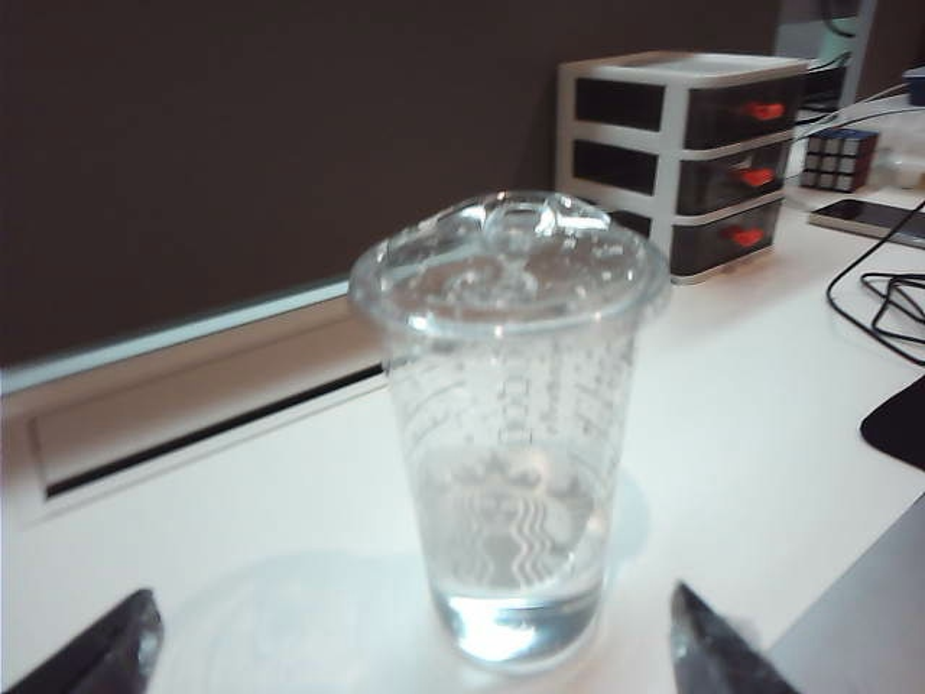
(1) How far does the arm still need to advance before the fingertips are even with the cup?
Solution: Close to 3.7 inches.
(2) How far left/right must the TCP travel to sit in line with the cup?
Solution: 0.7 inches right or so.
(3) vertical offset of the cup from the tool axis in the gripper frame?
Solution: 0.2 inches up in the tool frame.
